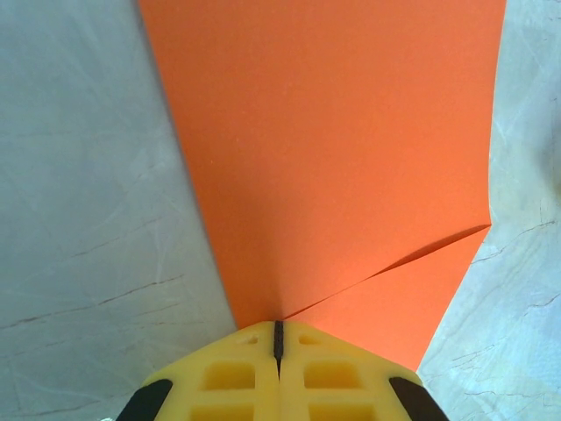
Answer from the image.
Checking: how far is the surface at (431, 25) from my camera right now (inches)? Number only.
3.4
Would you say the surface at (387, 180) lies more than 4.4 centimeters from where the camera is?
Yes.
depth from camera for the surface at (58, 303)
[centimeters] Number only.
6.5
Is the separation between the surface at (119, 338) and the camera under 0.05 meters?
No.
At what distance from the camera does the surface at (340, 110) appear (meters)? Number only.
0.081
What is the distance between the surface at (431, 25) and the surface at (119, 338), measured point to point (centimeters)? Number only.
10.4
